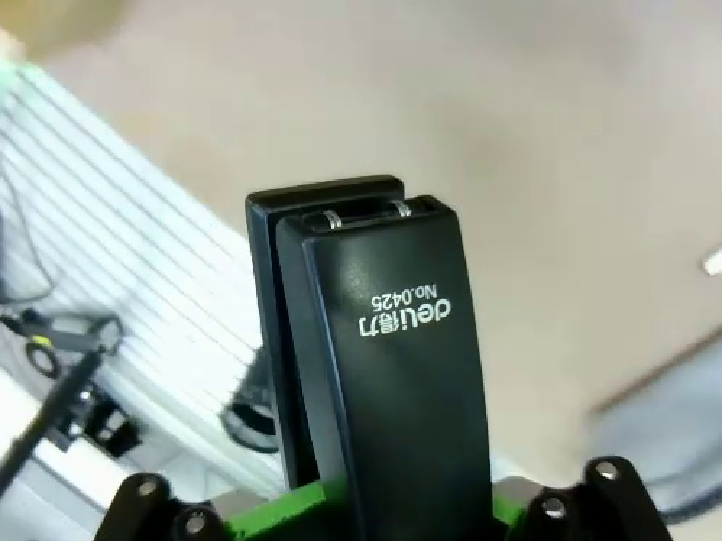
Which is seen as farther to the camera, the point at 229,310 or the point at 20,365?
the point at 20,365

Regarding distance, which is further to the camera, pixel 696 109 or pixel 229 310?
pixel 229 310

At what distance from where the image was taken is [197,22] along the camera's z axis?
0.280m

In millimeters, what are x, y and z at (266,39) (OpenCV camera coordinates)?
(-53, -132, 278)

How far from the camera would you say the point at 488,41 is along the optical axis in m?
0.252

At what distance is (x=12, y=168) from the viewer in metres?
0.546

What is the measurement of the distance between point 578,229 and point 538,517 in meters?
0.232

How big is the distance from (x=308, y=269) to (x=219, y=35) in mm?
249

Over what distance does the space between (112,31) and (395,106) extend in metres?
0.190

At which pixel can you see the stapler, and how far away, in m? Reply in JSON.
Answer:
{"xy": [385, 382], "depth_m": 0.092}

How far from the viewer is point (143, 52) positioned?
0.296 metres

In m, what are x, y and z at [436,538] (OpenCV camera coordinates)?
(0.016, 0.054, 0.096)

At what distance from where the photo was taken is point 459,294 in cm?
9.7

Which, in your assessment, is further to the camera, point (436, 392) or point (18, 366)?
point (18, 366)

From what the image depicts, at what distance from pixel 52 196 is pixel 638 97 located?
60.4 centimetres

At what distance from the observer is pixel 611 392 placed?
0.348 metres

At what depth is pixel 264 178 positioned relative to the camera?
326mm

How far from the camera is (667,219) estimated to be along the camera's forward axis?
0.274 metres
